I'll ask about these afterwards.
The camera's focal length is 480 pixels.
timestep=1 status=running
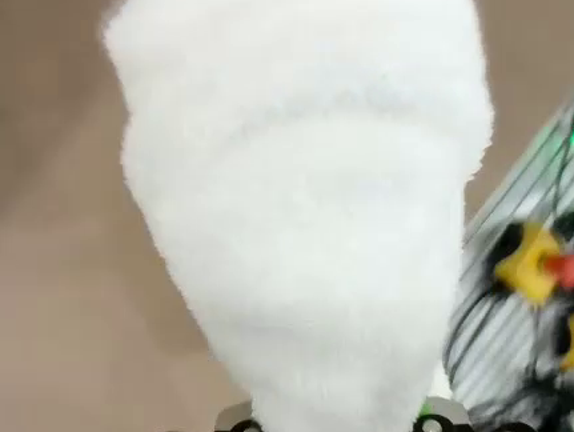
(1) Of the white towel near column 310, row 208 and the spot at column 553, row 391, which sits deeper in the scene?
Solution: the spot at column 553, row 391
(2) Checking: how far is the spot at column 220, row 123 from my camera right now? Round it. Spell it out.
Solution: eight centimetres
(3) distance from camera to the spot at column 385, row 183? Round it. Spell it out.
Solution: eight centimetres
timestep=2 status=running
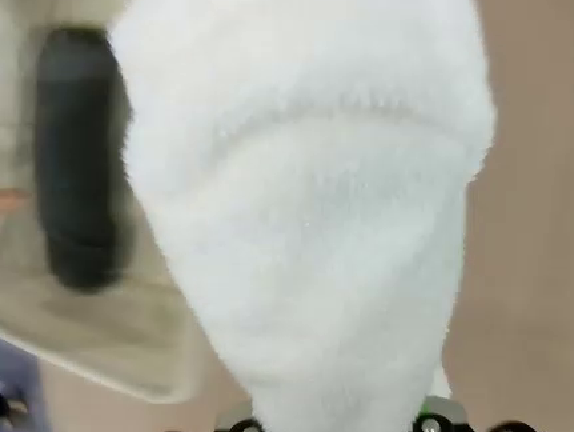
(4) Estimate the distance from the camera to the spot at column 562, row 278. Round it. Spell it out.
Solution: thirty-three centimetres
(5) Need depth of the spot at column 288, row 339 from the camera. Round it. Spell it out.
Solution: nine centimetres
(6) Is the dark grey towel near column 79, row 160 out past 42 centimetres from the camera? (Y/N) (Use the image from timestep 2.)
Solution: N
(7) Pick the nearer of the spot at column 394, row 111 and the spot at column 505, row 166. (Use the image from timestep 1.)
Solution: the spot at column 394, row 111
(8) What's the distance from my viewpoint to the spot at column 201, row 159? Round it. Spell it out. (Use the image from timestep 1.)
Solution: nine centimetres
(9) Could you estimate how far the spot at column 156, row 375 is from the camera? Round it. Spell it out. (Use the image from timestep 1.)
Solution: twenty-six centimetres
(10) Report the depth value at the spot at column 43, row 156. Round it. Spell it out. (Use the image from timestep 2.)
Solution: thirty-three centimetres
